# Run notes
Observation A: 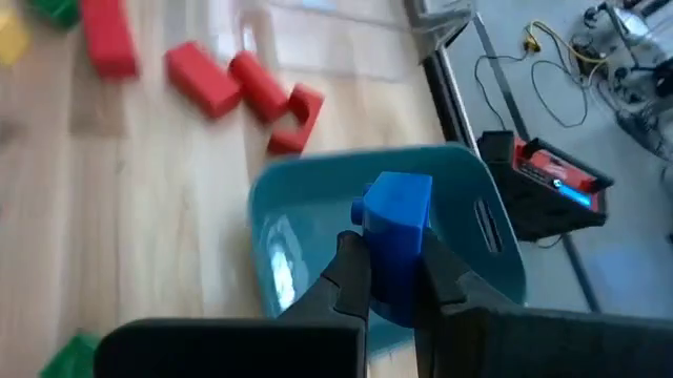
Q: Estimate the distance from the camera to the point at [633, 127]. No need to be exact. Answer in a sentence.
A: The distance between the lens and the point at [633, 127] is 235 cm.
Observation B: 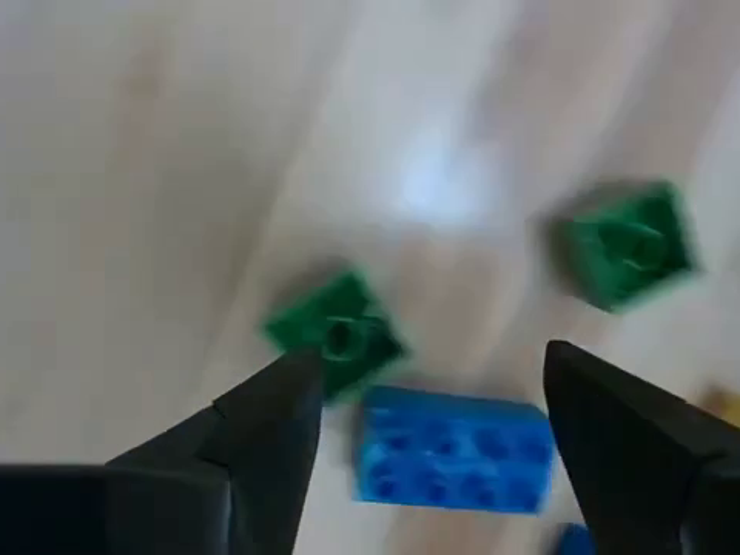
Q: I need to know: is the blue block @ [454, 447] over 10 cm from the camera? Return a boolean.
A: True
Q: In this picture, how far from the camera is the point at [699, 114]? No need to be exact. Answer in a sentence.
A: The camera is separated from the point at [699, 114] by 17 cm.
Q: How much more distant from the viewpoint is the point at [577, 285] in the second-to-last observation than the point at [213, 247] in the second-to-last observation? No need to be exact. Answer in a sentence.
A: From the camera, the point at [577, 285] in the second-to-last observation is more distant than the point at [213, 247] in the second-to-last observation by 137 cm.
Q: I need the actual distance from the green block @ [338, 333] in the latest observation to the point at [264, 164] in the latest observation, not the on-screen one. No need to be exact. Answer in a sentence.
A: In the real scene, the green block @ [338, 333] in the latest observation and the point at [264, 164] in the latest observation are separated by 6 cm, point to point.
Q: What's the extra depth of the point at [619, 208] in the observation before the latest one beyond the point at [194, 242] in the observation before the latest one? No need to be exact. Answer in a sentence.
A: The point at [619, 208] in the observation before the latest one sits deeper in the scene than the point at [194, 242] in the observation before the latest one, by 171 cm.
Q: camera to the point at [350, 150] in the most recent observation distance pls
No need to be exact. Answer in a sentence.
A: The point at [350, 150] in the most recent observation lies at roughly 16 cm from the camera.
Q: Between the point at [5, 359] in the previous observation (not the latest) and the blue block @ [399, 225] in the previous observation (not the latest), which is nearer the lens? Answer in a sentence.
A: Depth-wise, of the blue block @ [399, 225] in the previous observation (not the latest) and the point at [5, 359] in the previous observation (not the latest), the nearer is the blue block @ [399, 225] in the previous observation (not the latest).
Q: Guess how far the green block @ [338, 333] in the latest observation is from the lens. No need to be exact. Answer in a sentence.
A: The distance between the camera and the green block @ [338, 333] in the latest observation comes out to 15 cm.
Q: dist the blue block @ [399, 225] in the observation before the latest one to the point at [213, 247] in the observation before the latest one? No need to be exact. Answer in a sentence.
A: From the blue block @ [399, 225] in the observation before the latest one to the point at [213, 247] in the observation before the latest one it is 22 cm.
